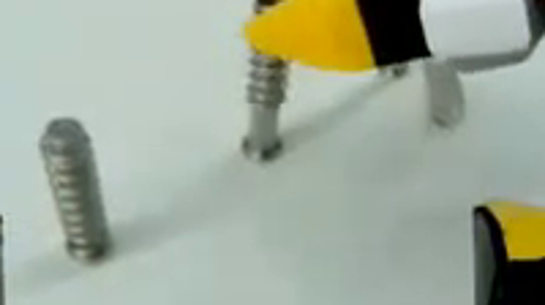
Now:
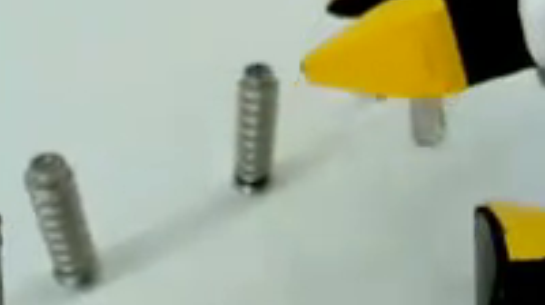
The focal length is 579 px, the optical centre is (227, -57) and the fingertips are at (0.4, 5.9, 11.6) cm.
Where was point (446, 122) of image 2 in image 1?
[465, 103]
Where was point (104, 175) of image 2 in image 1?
[115, 148]
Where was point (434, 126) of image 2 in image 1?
[451, 108]
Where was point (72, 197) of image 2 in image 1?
[87, 164]
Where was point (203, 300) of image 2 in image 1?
[211, 278]
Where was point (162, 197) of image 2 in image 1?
[172, 171]
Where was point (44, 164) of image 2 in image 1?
[60, 129]
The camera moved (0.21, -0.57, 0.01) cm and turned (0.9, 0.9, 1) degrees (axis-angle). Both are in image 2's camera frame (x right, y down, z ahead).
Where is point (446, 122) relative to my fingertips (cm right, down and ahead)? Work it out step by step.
Same point in image 1: (465, 103)
Lens distortion: too large to triangulate
Estimated depth ≈ 26.1 cm
Right of the camera ≈ 10.8 cm
Down from the camera ≈ 8.8 cm
Offset = (right, down, depth) - fingertips = (10.8, 8.8, 26.1) - (0.4, 5.9, 11.6) = (10.4, 2.9, 14.5) cm
Is that point where the fingertips would close? no
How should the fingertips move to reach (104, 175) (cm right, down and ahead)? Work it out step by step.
Same point in image 1: (115, 148)
Lens distortion: too large to triangulate
Estimated depth ≈ 22.9 cm
Right of the camera ≈ -5.2 cm
Down from the camera ≈ 9.9 cm
Offset = (right, down, depth) - fingertips = (-5.2, 9.9, 22.9) - (0.4, 5.9, 11.6) = (-5.6, 4.0, 11.3) cm
Is that point where the fingertips would close? no
